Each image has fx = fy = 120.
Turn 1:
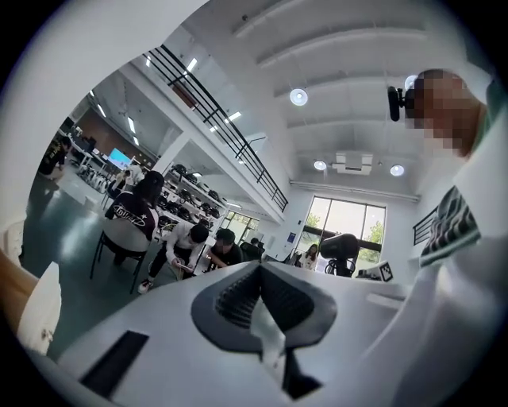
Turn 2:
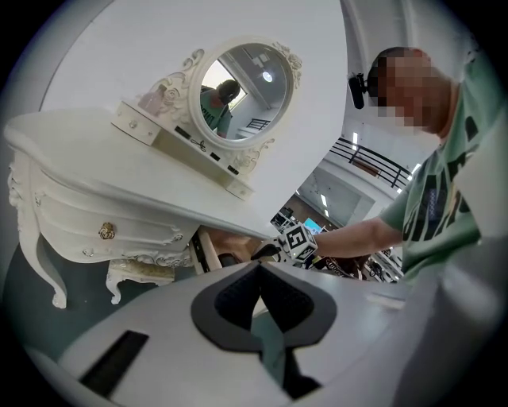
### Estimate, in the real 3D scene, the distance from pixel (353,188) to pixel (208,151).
~333 cm

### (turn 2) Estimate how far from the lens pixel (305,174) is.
~124 cm

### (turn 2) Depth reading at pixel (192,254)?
~30 cm

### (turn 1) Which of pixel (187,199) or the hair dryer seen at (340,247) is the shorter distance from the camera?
the hair dryer seen at (340,247)

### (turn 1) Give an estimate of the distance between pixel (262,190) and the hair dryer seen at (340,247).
~416 cm

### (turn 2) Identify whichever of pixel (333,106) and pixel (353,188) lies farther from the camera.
pixel (353,188)

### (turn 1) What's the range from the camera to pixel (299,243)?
~531 cm

